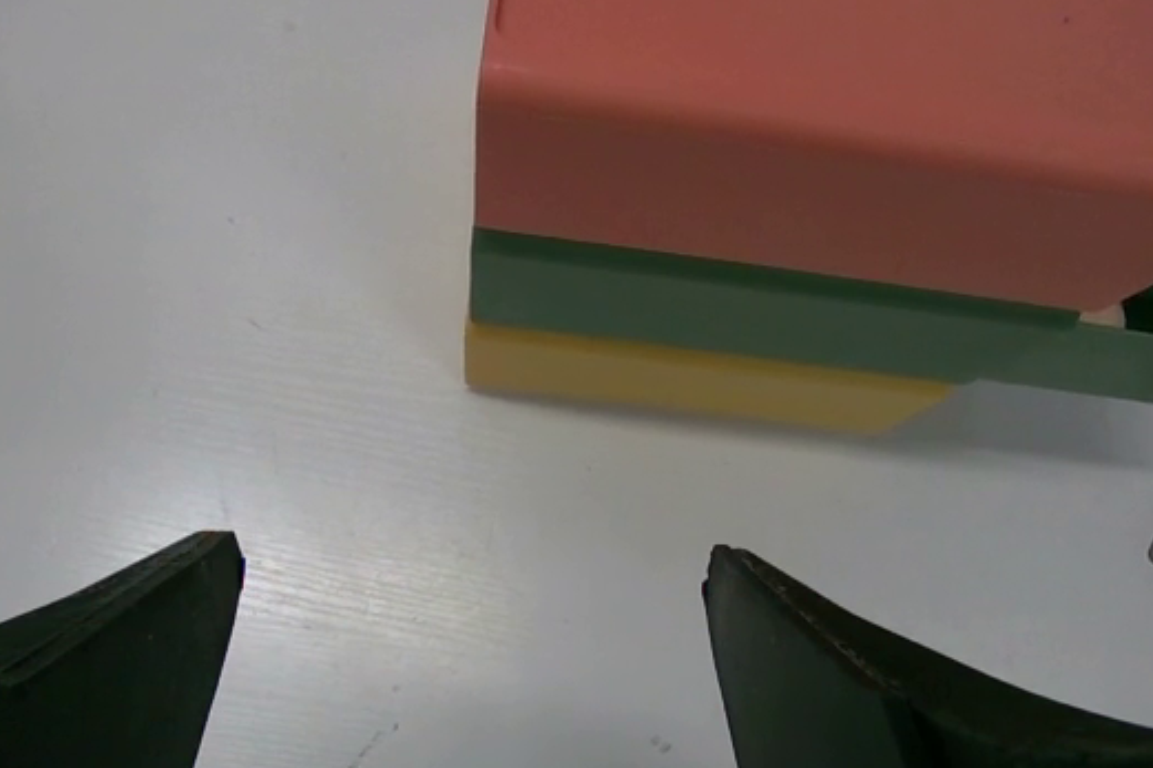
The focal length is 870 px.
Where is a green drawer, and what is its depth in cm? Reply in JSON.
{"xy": [534, 284], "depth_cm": 28.5}
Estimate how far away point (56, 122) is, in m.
0.431
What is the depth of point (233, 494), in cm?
39.3
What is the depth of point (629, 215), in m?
0.241
